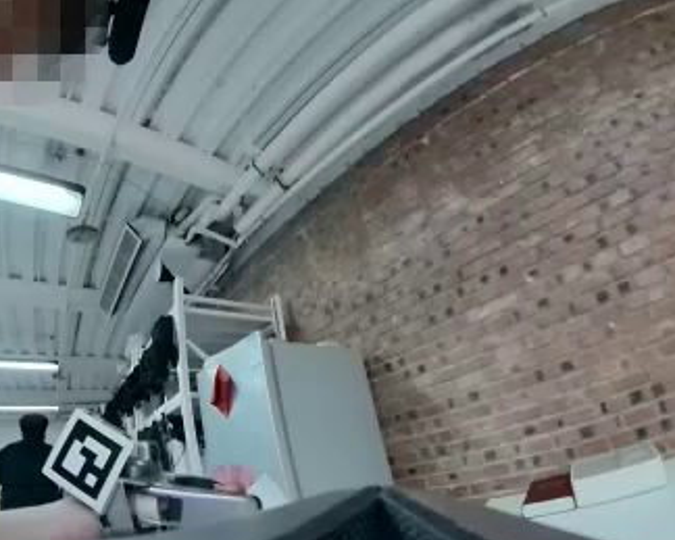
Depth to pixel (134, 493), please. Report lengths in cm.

~20.4 cm.

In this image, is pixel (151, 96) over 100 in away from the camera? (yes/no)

No.

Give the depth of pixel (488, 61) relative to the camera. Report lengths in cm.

~138.5 cm.

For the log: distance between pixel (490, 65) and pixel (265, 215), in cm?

~151.4 cm.

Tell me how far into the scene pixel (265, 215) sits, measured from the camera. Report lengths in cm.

~200.2 cm.

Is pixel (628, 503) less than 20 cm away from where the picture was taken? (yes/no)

No.

